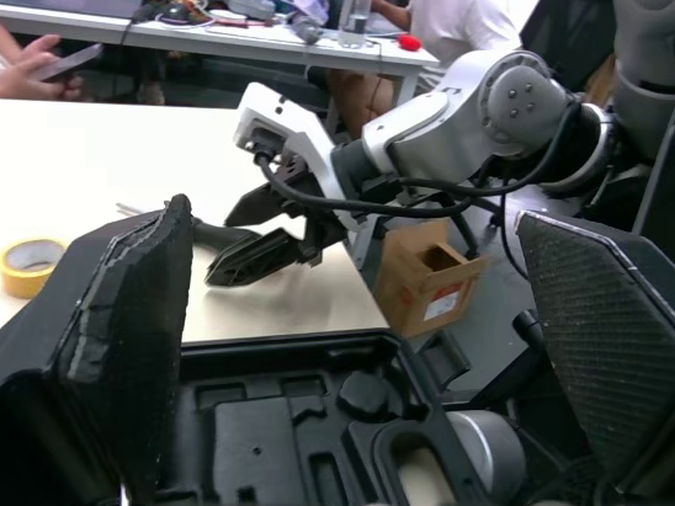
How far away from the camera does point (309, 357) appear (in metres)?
0.31

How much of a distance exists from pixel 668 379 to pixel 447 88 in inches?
11.57

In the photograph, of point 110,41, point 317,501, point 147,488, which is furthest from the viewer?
point 110,41

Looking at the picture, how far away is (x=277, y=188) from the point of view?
12.33 inches

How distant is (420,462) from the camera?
10.48 inches

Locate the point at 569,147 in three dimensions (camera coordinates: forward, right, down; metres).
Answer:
(0.332, 0.157, -0.072)

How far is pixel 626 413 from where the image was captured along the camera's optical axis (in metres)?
0.07

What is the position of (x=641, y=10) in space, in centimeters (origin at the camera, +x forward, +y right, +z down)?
(28.2, 17.3, -13.9)

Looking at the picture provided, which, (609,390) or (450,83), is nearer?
(609,390)

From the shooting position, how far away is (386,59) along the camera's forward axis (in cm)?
113.3

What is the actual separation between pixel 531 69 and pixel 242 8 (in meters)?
0.99

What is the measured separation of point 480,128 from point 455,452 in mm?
199

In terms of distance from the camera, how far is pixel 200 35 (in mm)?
1007

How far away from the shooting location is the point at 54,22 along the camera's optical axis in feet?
3.06

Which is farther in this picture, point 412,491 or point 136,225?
point 412,491

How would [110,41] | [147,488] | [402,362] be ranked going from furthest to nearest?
[110,41] → [402,362] → [147,488]

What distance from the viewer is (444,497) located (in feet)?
0.82

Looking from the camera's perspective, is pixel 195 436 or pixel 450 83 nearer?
pixel 195 436

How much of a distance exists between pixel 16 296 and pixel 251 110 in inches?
8.15

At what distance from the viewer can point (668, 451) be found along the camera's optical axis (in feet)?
0.21

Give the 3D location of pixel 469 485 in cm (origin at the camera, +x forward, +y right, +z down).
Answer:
(25.3, 7.0, 12.3)

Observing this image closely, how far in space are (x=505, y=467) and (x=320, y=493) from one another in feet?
0.43

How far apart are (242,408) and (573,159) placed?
0.27 meters
